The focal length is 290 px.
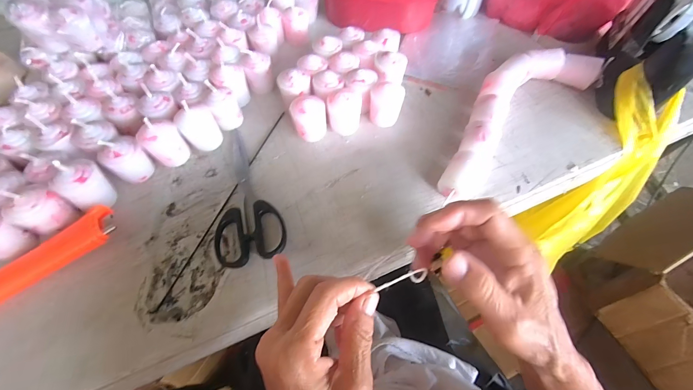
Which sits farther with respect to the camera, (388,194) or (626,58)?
(626,58)

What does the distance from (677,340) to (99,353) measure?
2.772 feet

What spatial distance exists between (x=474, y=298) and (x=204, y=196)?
0.919ft

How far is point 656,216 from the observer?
2.161 ft

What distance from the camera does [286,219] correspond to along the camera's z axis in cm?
30.1

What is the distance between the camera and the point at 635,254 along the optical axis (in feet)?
1.994

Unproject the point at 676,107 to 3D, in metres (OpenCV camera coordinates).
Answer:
(0.387, -0.103, 0.346)

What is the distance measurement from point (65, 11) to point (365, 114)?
364mm

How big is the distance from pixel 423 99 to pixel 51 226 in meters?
0.428

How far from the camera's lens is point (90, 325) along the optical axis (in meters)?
0.249

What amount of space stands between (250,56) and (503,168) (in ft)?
1.080

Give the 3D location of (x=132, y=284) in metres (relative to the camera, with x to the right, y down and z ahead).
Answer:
(-0.196, 0.082, 0.270)

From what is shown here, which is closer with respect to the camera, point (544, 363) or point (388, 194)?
point (544, 363)

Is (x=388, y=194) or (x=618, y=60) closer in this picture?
(x=388, y=194)

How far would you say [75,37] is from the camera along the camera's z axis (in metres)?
0.354

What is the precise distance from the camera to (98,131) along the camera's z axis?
1.016ft

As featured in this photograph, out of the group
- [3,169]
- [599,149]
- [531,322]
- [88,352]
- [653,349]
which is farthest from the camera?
[653,349]

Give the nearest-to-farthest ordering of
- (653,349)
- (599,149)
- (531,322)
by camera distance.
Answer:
(531,322), (599,149), (653,349)

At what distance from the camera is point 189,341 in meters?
0.253

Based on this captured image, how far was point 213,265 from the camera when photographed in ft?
0.942

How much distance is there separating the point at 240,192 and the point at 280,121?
0.358ft

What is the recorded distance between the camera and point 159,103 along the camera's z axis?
33.2 cm

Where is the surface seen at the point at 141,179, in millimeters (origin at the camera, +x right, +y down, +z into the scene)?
(-226, -17, 325)
